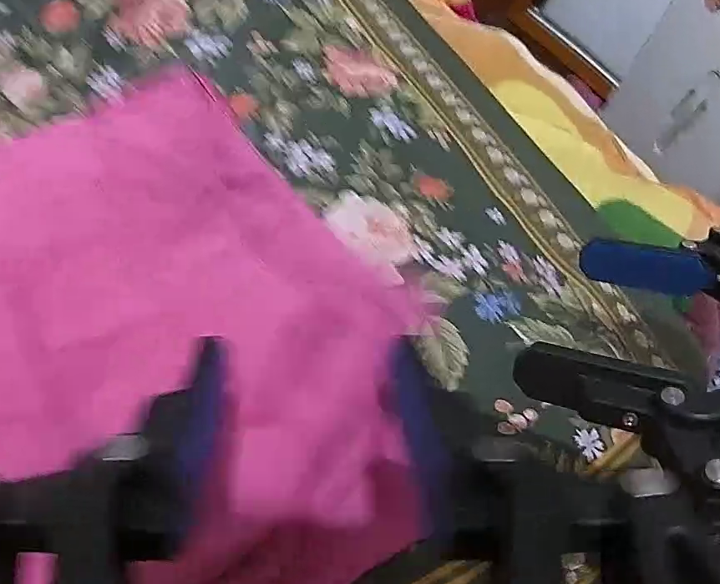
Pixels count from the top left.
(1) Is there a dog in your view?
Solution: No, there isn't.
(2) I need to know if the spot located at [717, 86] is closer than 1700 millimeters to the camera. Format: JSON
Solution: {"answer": true}
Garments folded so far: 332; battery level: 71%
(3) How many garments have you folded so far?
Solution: I have folded 332 garments so far.
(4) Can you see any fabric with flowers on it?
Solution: Yes, there is.
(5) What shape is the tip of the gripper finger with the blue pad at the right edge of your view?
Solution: Rounded.
